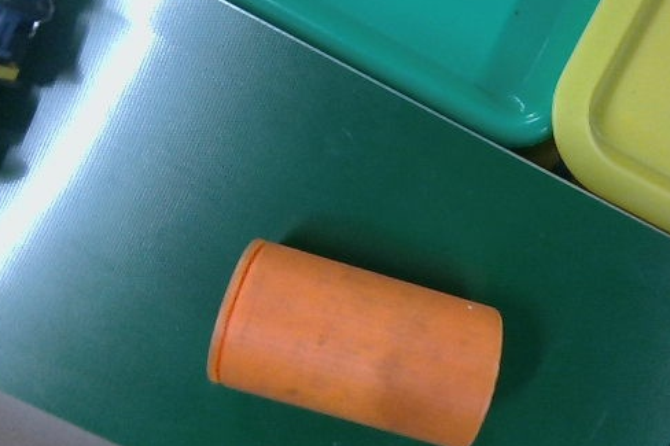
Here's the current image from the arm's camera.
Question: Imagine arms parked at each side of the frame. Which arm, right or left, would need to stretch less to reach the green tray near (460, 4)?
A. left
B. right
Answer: B. right

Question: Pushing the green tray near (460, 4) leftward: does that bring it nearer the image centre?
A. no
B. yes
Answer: B. yes

